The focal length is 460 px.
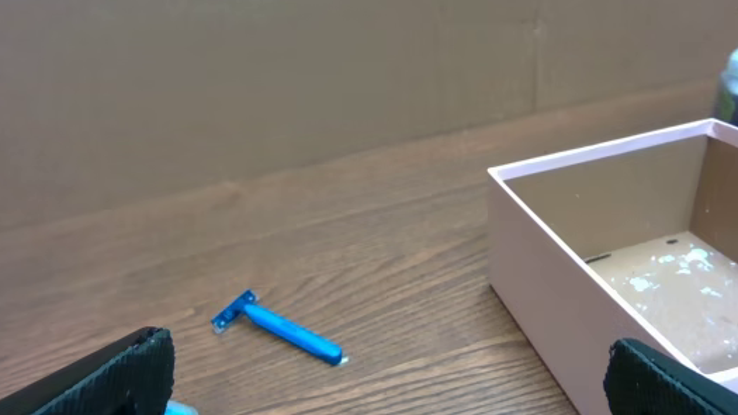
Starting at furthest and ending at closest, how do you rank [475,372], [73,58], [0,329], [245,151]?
[245,151], [73,58], [0,329], [475,372]

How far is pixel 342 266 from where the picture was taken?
0.41 metres

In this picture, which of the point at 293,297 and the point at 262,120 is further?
the point at 262,120

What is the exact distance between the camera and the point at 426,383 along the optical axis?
0.965ft

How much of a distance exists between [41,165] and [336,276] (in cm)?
40.5

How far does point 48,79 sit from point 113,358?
1.821ft

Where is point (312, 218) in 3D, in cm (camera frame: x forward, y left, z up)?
(49.6, 6.0, -1.2)

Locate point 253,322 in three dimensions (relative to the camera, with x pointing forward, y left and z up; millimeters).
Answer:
(367, 91, -91)

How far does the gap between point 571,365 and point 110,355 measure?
0.24m

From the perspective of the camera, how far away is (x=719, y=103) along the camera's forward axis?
17.07 inches

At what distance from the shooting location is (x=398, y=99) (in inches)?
23.84

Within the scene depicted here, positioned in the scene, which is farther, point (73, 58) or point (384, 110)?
point (384, 110)

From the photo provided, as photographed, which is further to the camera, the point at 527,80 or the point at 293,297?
the point at 527,80

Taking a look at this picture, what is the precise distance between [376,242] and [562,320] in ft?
0.70

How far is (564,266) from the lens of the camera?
0.23 metres

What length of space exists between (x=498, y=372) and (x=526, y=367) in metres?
0.02

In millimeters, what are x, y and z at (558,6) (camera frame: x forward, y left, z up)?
(591, -255, 270)

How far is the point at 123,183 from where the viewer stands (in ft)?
1.91

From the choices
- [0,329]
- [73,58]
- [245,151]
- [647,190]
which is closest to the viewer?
[647,190]

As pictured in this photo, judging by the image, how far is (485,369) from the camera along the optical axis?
0.30m

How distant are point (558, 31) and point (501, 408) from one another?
1.726 ft

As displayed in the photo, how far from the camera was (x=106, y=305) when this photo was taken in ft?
1.37

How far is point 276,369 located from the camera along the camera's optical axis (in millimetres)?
325
